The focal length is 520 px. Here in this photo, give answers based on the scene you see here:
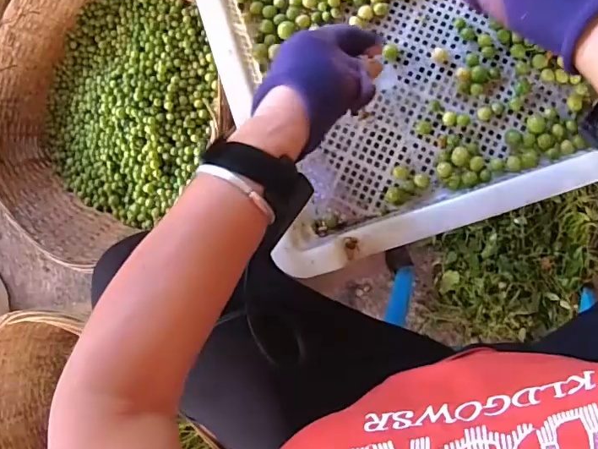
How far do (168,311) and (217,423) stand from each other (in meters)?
0.21

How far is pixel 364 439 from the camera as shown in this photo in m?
0.24

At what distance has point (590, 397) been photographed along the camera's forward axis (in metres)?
0.22

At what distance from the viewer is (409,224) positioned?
43.7cm

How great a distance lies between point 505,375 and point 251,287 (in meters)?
0.23

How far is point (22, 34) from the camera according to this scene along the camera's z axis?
0.85 metres

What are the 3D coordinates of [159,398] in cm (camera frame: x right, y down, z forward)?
(-8.9, 10.8, 30.4)

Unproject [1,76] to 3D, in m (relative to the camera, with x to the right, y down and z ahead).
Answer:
(-0.583, -0.284, 0.859)

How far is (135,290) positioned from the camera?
302mm

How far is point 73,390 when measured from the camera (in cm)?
26.8

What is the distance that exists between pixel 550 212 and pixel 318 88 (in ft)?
1.68

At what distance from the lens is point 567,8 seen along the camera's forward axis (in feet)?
0.94

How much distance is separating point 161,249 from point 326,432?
0.488ft

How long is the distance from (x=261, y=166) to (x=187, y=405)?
0.822 ft

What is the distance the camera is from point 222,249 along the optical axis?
336 mm

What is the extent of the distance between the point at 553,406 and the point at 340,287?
61.8 cm

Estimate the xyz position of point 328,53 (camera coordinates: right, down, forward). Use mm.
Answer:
(21, -128, 373)

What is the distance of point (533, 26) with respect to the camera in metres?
0.31
